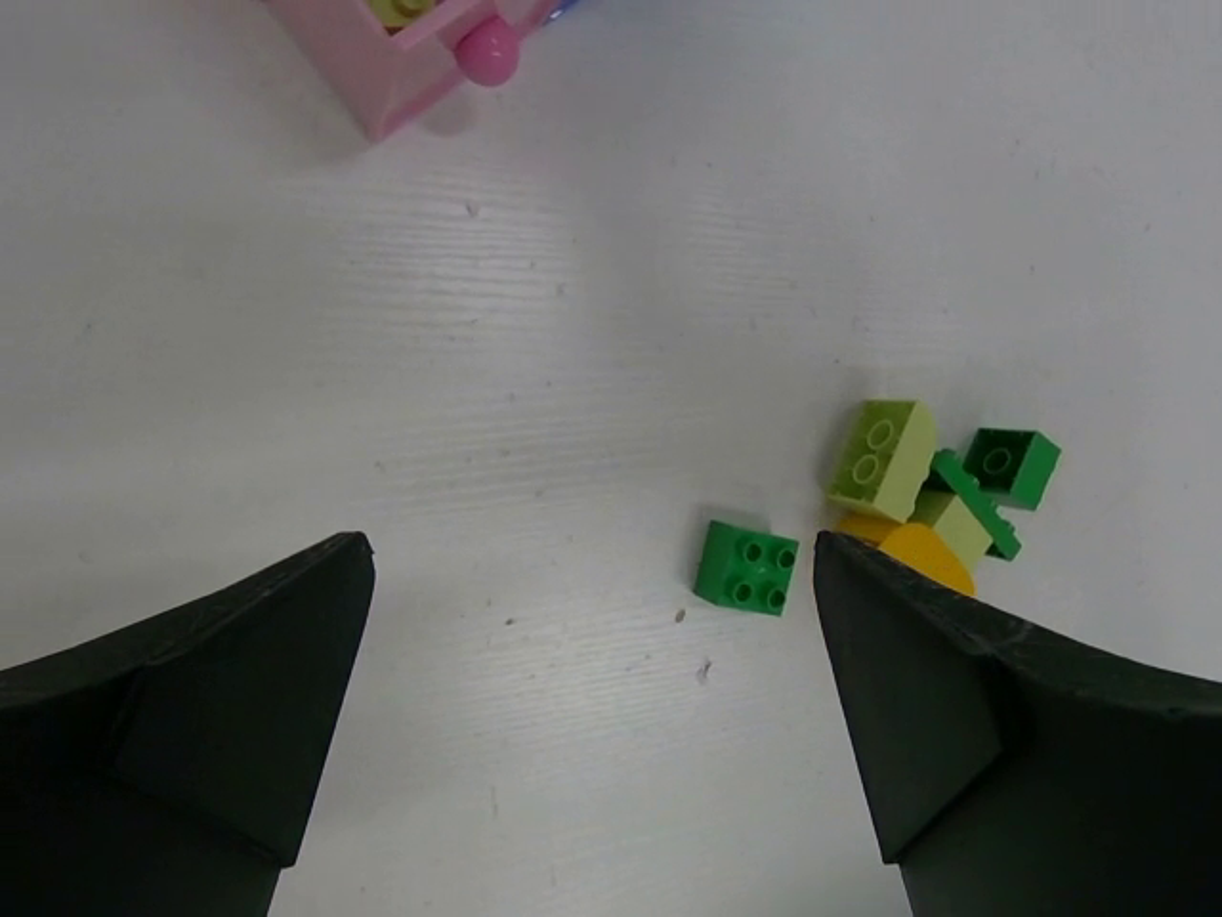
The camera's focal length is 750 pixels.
<question>Quick check: the dark green square brick at 745,574 wider than 6 cm? Answer in JSON.</question>
<answer>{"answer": false}</answer>
